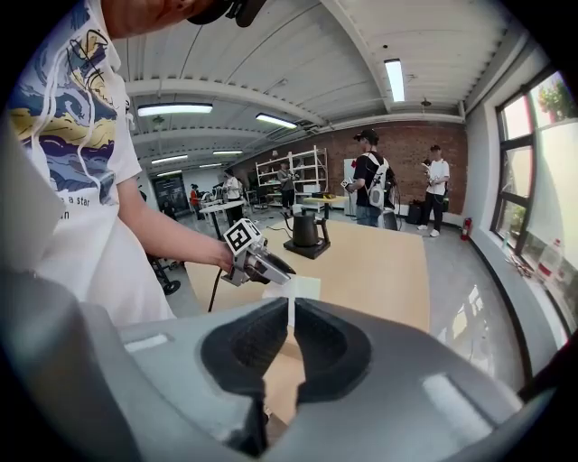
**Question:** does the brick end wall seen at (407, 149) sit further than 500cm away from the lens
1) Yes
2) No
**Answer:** 2) No

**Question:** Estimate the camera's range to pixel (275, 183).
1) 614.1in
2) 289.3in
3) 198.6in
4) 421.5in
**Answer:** 3) 198.6in

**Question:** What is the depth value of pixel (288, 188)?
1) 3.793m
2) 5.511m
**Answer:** 1) 3.793m

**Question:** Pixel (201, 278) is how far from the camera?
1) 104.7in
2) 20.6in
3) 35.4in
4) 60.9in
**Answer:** 2) 20.6in

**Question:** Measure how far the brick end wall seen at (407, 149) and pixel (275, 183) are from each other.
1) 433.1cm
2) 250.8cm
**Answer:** 1) 433.1cm

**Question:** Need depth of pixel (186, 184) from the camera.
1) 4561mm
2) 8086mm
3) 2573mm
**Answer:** 1) 4561mm

